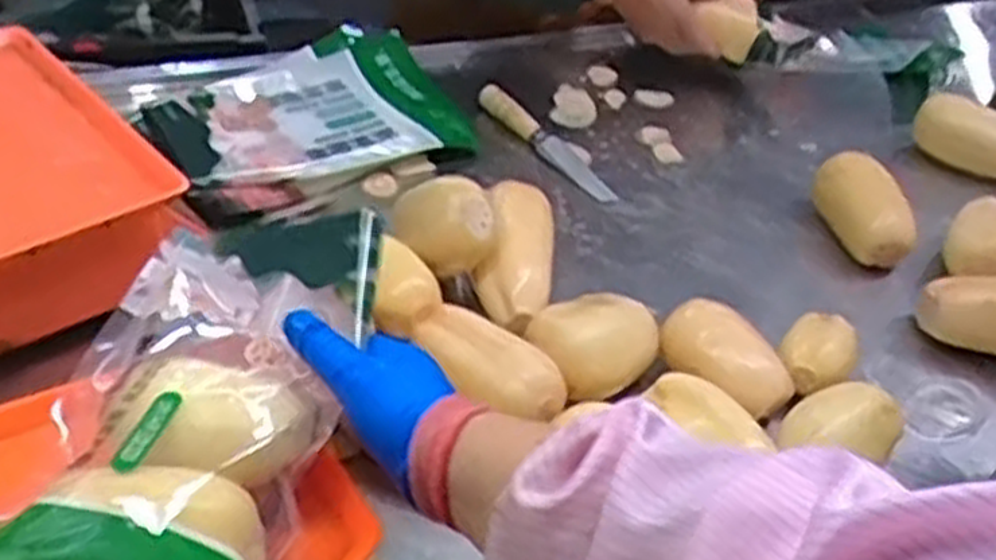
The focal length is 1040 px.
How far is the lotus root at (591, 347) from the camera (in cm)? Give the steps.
Opposite edges: (563, 377), (653, 313)
True span across the view ≈ 8.8 cm
Apparent span = √((653 − 563)² + (377 − 313)²) = 110 px
Distance from the camera = focal length × true span ÷ apparent span = 1040 × 8.8 ÷ 110 = 83.2 cm
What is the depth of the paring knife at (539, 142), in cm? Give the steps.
Opposite edges: (480, 89), (615, 202)
True span across the view ≈ 18.3 cm
Apparent span = √((615 − 480)² + (202 − 89)²) = 176 px
Distance from the camera = focal length × true span ÷ apparent span = 1040 × 18.3 ÷ 176 = 108.1 cm
